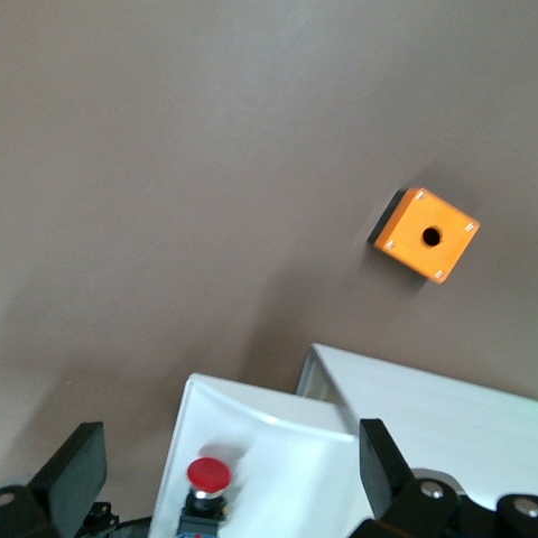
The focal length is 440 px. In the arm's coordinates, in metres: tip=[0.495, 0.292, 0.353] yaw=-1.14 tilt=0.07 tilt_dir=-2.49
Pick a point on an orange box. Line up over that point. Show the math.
Orange box: at (427, 232)
Spot straight below the gripper: (243, 268)
Error right in the picture ≈ 0.192 m
Error up in the picture ≈ 0.045 m
Picture right, in the arm's axes = (cos(yaw), sin(yaw)) = (cos(-1.14), sin(-1.14)) = (0.418, -0.909)
Picture up, in the arm's axes = (-sin(yaw), cos(yaw)) = (0.909, 0.418)
Move = error right * picture right + error up * picture up = 0.192 * (0.418, -0.909) + 0.045 * (0.909, 0.418) = (0.121, -0.156) m
Target = tip + move = (0.495, 0.292) + (0.121, -0.156) = (0.616, 0.136) m
Length of the move = sqrt(0.121^2 + (-0.156)^2) = 0.197 m
Already lined up (within 0.02 m)? 0.197 >= 0.02, so no
